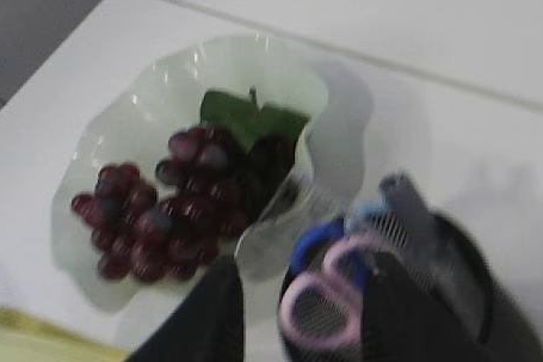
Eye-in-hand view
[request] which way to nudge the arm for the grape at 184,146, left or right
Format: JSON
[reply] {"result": "left"}
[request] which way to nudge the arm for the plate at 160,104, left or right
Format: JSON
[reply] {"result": "left"}
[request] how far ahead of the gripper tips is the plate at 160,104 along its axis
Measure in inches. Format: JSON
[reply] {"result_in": 13.7}
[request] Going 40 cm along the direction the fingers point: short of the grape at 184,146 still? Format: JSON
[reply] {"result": false}
